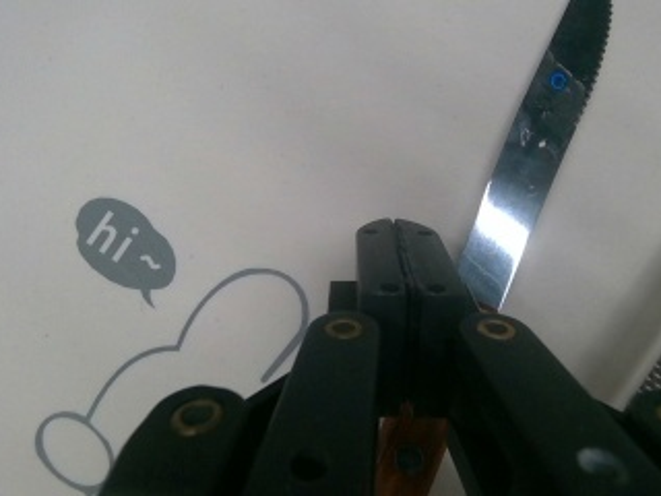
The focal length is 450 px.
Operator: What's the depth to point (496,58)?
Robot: 4.6 inches.
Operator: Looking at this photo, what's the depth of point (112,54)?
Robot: 5.1 inches.
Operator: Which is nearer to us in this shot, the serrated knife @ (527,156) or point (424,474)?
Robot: Point (424,474).
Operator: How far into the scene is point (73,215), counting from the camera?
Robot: 4.8 inches.
